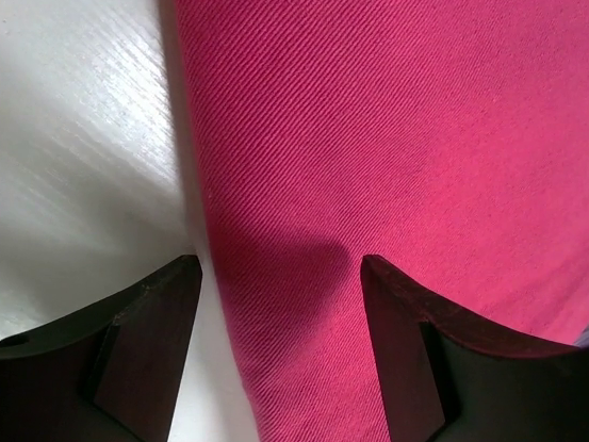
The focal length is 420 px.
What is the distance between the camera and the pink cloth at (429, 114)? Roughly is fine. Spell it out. Fifteen centimetres
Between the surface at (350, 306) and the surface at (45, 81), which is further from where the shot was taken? The surface at (350, 306)
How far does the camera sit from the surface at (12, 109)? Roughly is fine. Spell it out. Eleven centimetres
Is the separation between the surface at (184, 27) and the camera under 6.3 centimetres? No
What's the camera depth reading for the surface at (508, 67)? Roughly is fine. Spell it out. Seventeen centimetres
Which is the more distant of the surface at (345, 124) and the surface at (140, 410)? The surface at (345, 124)
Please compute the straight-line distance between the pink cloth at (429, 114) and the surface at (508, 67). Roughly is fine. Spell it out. Five centimetres
